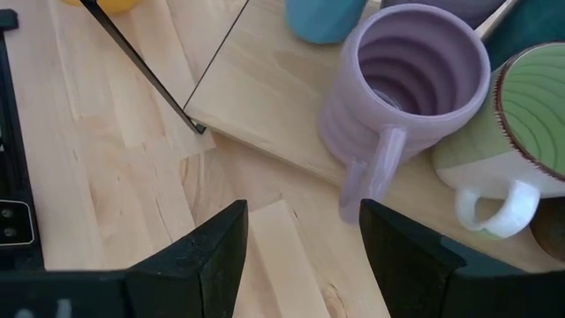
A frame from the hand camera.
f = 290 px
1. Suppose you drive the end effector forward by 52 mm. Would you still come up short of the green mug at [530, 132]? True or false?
true
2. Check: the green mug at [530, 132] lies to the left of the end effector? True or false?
false
